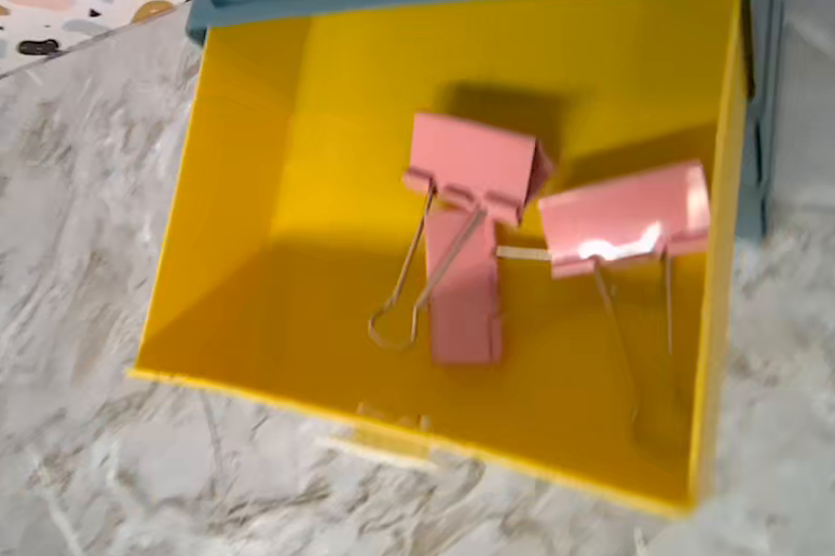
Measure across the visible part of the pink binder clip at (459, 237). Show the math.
Real size ~ 7.3 cm
Opposite edges: (432, 345), (487, 126)
Size in pixels = sqrt((487 - 432)**2 + (345 - 126)**2) = 226 px
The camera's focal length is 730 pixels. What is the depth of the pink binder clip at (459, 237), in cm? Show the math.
Depth = focal length * real size / size in pixels = 730 * 7.3 / 226 = 23.6 cm
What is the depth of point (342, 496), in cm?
43.3
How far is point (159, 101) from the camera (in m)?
0.609
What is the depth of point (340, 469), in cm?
43.9
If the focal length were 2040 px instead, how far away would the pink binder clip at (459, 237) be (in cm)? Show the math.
Depth = focal length * real size / size in pixels = 2040 * 7.3 / 226 = 65.9 cm
